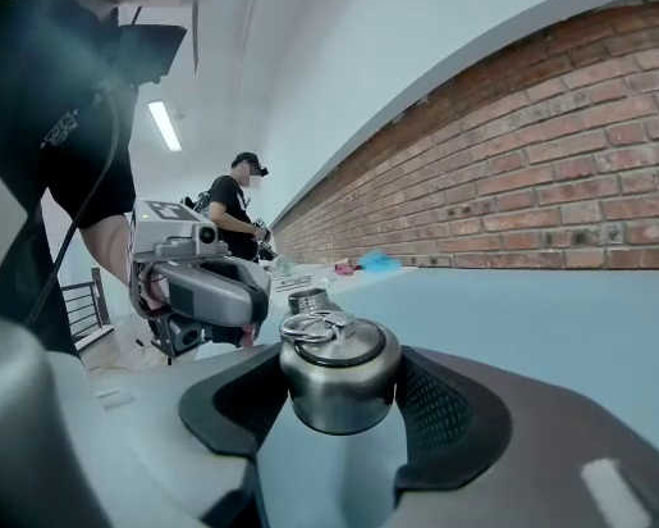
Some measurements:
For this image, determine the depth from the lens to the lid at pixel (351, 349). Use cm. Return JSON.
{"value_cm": 7.4}
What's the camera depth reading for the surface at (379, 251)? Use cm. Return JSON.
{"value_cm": 93.6}
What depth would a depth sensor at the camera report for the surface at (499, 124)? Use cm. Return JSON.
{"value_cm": 36.5}
